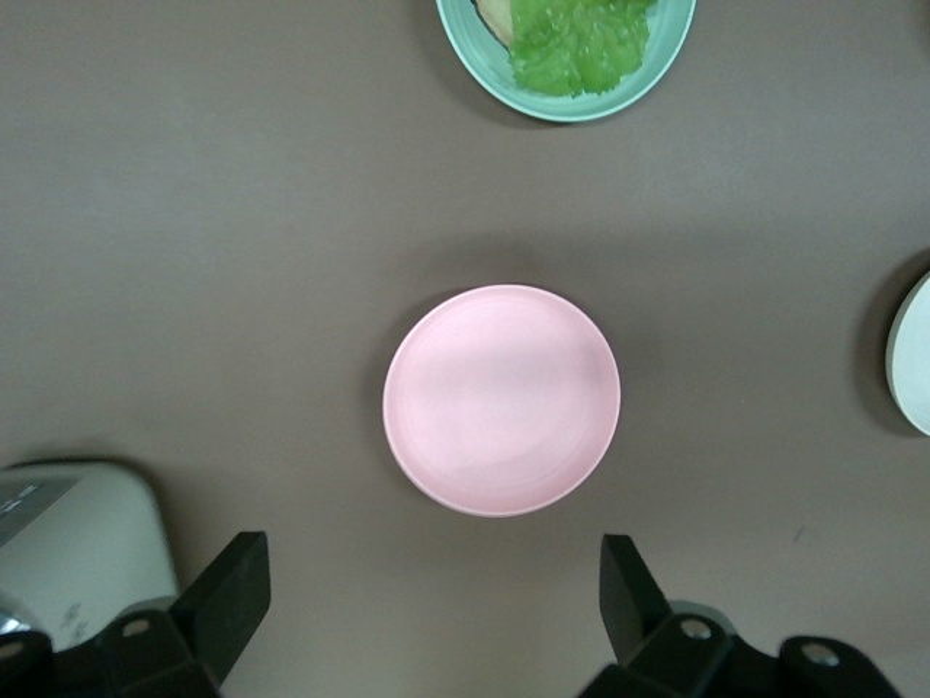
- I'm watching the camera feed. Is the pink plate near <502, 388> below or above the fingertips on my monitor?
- The pink plate near <502, 388> appears above the fingertips in the frame.
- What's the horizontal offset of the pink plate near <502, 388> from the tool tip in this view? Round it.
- Best guess: 4 centimeters right.
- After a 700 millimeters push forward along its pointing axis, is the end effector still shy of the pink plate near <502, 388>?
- no
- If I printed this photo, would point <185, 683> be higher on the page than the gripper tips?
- No.
